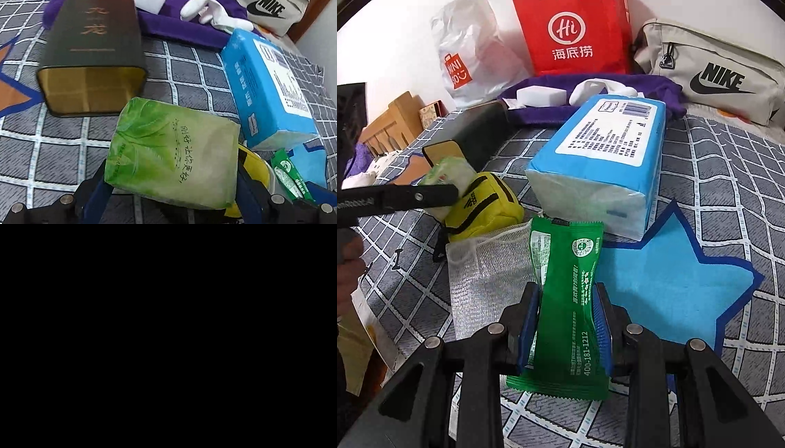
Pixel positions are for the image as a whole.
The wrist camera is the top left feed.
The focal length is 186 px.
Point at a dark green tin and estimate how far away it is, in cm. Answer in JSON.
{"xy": [93, 49], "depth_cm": 11.2}
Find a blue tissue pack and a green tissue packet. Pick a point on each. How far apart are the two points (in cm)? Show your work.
Blue tissue pack: at (267, 91), depth ≈ 17.0 cm
Green tissue packet: at (175, 154), depth ≈ 9.4 cm
Offset across the image ≈ 10.5 cm
Depth offset = 17.0 - 9.4 = 7.6 cm
Distance = sqrt(offset across the image^2 + depth offset^2) = sqrt(10.5^2 + 7.6^2) = 13.0 cm
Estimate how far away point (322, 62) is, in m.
0.514
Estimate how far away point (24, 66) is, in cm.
14.5
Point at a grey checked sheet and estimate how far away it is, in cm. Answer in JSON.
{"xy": [193, 74], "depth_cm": 22.5}
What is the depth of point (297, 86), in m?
0.200
